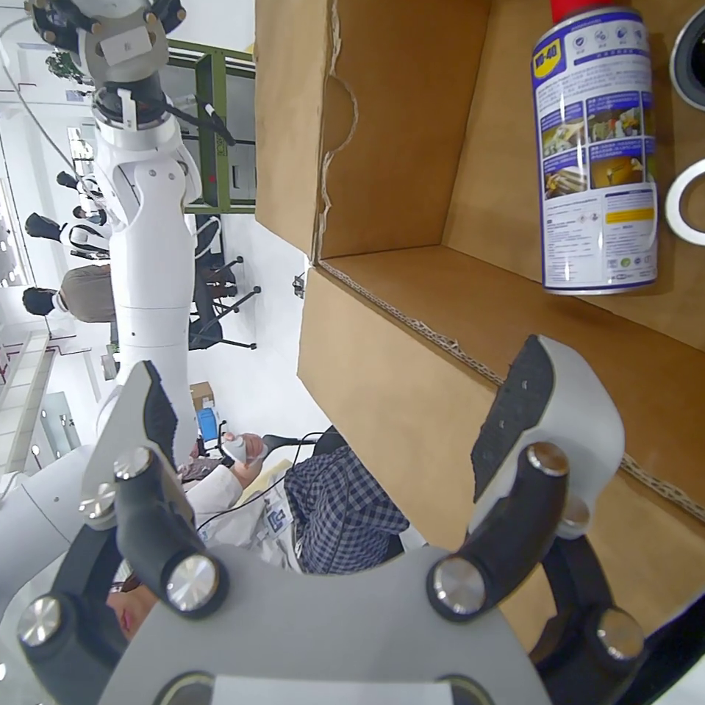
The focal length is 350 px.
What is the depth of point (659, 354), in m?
0.207
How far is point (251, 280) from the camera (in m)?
2.802
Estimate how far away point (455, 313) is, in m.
0.241
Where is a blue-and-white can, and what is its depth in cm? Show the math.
Location: (593, 101)
Opposite edges: (588, 11), (603, 293)
Size in pixels = sqrt((603 - 588)^2 + (293 - 11)^2) = 282 px
Physical size ≈ 15.3 cm
Distance = focal length * physical size / size in pixels = 350 * 15.3 / 282 = 19.0 cm
